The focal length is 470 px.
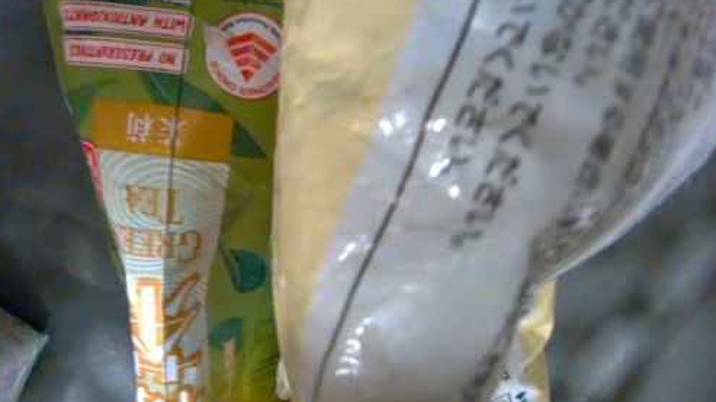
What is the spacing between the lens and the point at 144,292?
0.09 m

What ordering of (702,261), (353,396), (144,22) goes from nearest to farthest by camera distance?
(353,396) < (144,22) < (702,261)

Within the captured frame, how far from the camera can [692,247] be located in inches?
5.04

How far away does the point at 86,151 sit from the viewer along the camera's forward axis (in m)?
0.09

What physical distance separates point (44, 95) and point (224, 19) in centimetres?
7.8

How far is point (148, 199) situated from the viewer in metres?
0.09

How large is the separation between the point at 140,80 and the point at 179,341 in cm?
5.0

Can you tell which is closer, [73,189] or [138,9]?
[138,9]

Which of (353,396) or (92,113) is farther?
(92,113)

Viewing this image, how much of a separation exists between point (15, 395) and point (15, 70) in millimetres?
97

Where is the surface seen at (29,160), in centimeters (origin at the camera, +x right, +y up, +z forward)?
(-9.2, 1.1, 13.7)

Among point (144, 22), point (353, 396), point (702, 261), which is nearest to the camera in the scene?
point (353, 396)

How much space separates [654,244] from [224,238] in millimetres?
116

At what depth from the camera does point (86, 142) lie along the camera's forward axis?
8.8cm

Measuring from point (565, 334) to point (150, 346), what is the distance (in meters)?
0.11

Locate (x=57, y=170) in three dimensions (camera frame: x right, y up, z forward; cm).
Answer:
(-8.5, 0.9, 13.7)

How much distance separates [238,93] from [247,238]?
29mm

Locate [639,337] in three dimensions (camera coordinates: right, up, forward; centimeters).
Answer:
(8.4, -4.1, 13.6)

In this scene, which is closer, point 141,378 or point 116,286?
point 141,378

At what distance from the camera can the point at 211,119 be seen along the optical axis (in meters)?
0.08

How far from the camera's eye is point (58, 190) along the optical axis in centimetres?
13.9

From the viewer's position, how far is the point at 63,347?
152 millimetres

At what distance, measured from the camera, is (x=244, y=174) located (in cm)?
9.0
